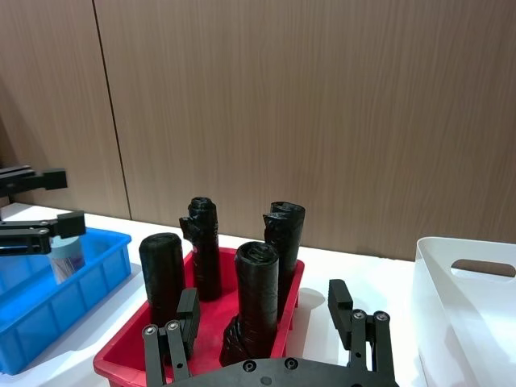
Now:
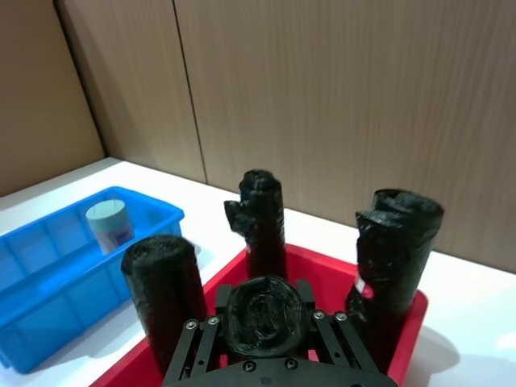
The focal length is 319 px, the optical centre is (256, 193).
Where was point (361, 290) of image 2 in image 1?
hidden
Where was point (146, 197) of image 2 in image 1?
[91, 229]
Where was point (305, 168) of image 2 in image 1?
[217, 199]
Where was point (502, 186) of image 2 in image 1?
[337, 201]
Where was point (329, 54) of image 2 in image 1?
[232, 122]
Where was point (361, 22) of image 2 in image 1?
[251, 105]
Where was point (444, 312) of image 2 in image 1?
[316, 279]
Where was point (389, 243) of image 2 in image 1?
[281, 229]
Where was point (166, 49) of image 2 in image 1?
[96, 109]
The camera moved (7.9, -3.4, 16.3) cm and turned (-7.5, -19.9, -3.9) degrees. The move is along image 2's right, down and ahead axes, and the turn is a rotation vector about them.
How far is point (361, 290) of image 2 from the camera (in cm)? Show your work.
In image 1: hidden, so can't triangulate
Depth by eye ~ 24.9 cm
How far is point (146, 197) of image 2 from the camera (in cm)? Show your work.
In image 1: (91, 229)
Lens distortion: small
With the camera's turn undone = (91, 229) rotated by (7.5, 19.9, 3.9) degrees = (214, 179)
Disparity in x = 214 - 146 = 68 px
Pixels from centre = 214 - 256 = -42 px
Depth = (focal length * move right - pixels from centre * move ahead) / disparity = (319 * 7.9 - (-42) * 16.3) / 68 = (2520.1 - (-684.6)) / 68 = 3204.7 / 68 = 47.1 cm
